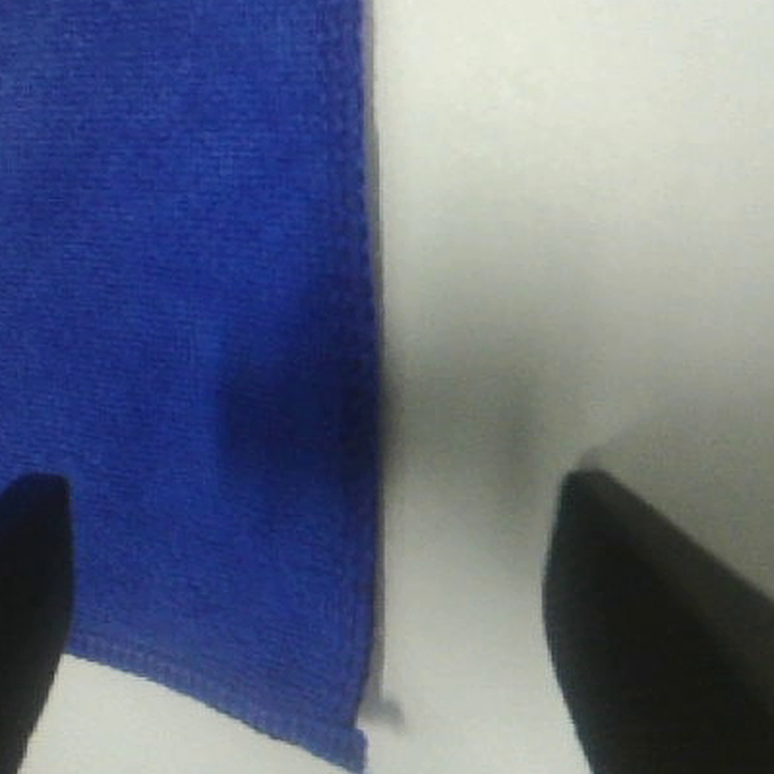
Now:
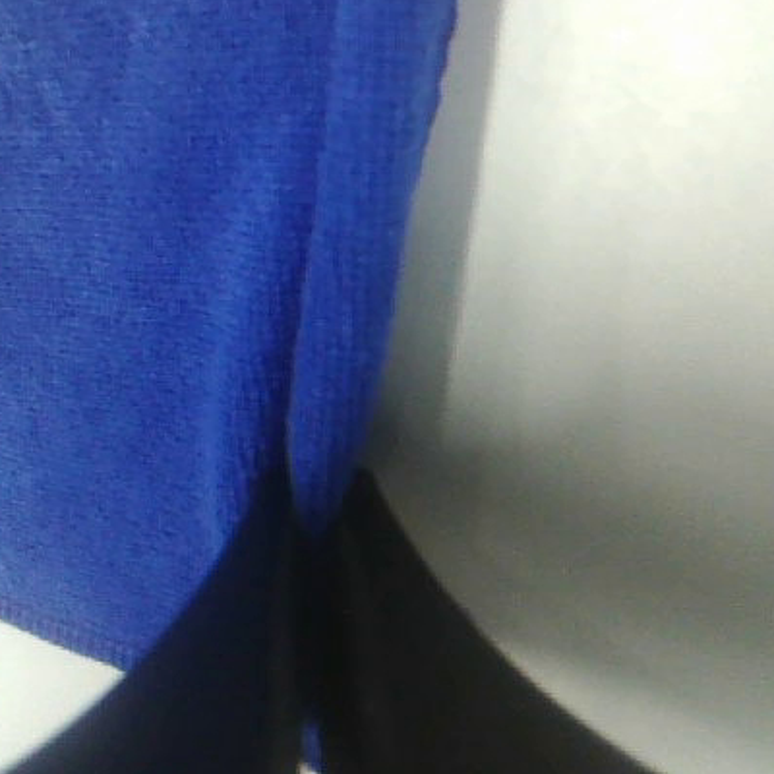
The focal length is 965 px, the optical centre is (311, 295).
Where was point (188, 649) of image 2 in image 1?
on the gripper
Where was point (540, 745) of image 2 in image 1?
on the gripper
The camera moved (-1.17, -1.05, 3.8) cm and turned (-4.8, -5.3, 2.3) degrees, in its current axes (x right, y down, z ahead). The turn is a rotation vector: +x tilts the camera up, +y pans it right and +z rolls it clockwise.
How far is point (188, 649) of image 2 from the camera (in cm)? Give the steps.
In image 1: it moves with the camera, so can't triangulate
Depth by eye: about 7.9 cm
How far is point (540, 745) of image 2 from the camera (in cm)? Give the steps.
In image 1: it moves with the camera, so can't triangulate
Depth by eye: about 6.5 cm
